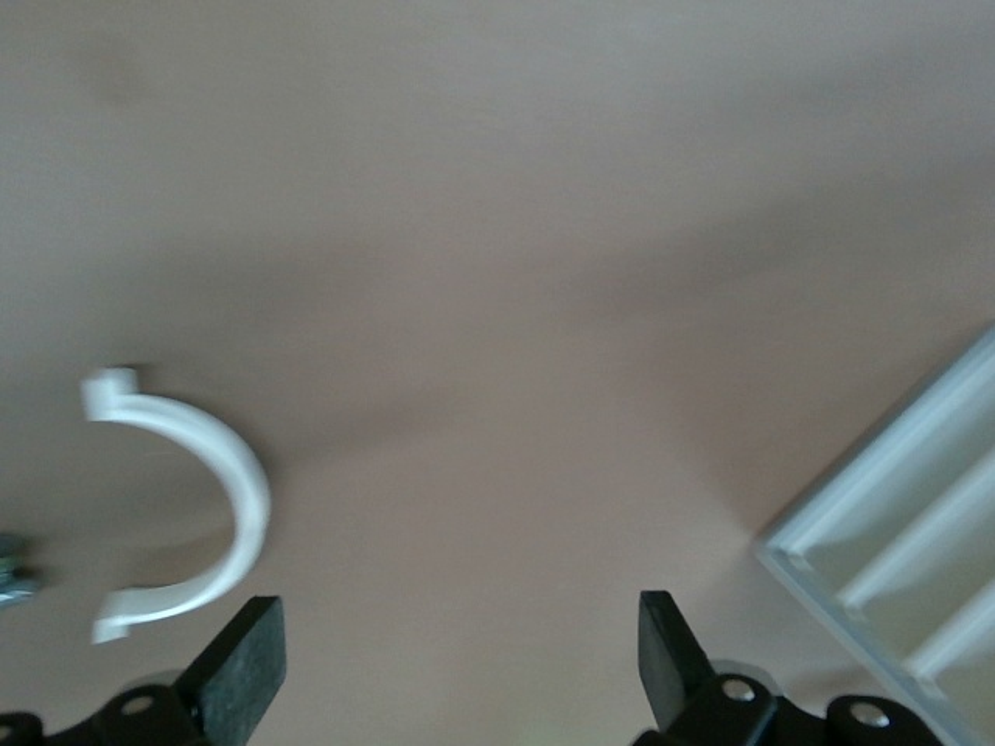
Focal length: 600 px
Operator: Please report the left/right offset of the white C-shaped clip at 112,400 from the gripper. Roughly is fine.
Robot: 23 cm to the left
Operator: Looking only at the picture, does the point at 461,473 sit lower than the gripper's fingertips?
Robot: no
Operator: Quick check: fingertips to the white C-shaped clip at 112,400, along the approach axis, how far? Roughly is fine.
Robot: 20 cm
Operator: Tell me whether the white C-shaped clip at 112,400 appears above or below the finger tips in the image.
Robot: above
